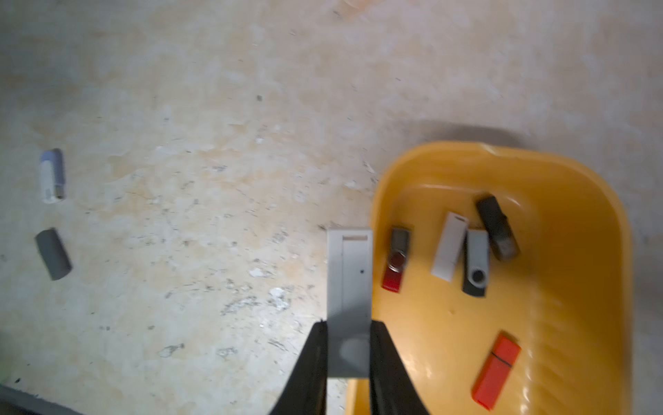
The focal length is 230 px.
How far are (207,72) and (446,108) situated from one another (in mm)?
272

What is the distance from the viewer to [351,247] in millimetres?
91

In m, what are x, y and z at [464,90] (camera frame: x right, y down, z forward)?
(0.130, -0.109, 0.237)

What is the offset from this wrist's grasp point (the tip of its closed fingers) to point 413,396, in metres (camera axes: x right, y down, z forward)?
(0.014, -0.005, -0.035)

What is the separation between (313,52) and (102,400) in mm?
411

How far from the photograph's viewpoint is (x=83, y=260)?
261 mm

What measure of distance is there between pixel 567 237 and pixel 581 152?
8.9 centimetres

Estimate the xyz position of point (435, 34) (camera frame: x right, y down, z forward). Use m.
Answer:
(0.105, -0.169, 0.248)

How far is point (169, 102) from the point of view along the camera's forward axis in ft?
0.898

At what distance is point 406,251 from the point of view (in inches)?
8.46

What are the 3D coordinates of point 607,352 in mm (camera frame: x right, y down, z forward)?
(175, 90, 150)

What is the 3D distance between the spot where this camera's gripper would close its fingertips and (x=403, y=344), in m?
0.147

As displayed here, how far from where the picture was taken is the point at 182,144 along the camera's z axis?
0.265m

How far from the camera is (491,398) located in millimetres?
194

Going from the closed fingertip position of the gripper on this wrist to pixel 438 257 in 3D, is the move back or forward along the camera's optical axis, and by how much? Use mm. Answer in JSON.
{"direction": "forward", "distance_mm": 118}

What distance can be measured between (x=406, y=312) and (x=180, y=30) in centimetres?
39.5

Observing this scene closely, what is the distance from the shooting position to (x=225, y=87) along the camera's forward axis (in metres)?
0.268

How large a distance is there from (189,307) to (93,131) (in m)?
0.234

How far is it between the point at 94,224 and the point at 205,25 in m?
0.254

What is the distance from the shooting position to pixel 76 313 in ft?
0.837

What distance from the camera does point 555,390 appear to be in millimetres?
180

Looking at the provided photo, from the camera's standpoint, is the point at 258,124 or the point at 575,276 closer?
the point at 575,276

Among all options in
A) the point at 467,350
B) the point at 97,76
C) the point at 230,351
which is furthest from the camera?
the point at 97,76

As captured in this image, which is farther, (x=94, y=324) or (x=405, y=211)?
(x=94, y=324)

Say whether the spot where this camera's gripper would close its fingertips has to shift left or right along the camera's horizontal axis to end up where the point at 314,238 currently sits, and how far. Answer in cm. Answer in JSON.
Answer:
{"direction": "left", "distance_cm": 2.8}

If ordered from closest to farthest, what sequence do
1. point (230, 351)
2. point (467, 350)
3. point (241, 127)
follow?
point (467, 350), point (230, 351), point (241, 127)

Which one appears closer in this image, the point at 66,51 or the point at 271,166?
the point at 271,166
